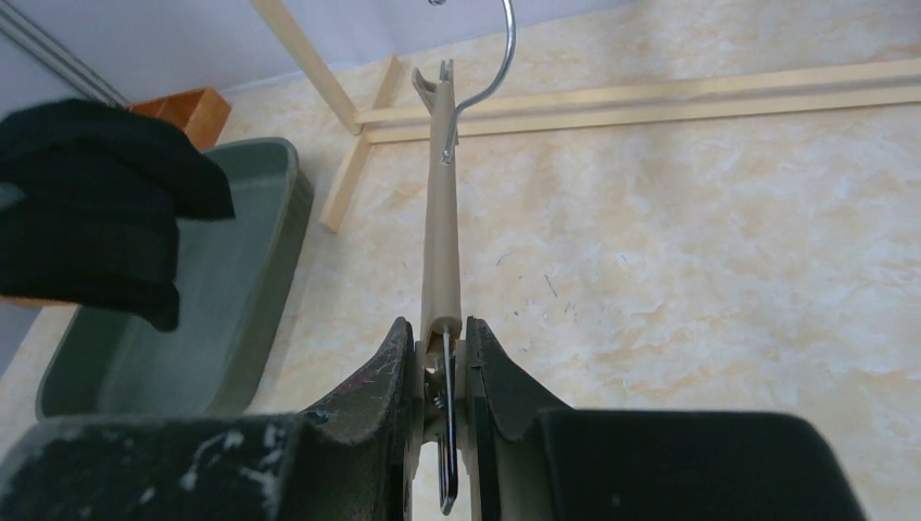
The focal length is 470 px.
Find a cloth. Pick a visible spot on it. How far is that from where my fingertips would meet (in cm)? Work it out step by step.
Where the fingertips would meet: at (448, 328), depth ≈ 14.9 cm
Cloth: at (110, 174), depth ≈ 33.0 cm
Forward = object depth - fingertip depth = 33.0 - 14.9 = 18.1 cm
Right of the fingertips ≈ -24.6 cm
Down from the fingertips ≈ -8.4 cm
Straight-line distance = √(forward² + right² + down²) = √(18.1² + (-24.6)² + (-8.4)²) = 31.7 cm
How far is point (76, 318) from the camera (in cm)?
52.4
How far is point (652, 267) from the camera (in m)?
0.391
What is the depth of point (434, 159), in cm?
21.7
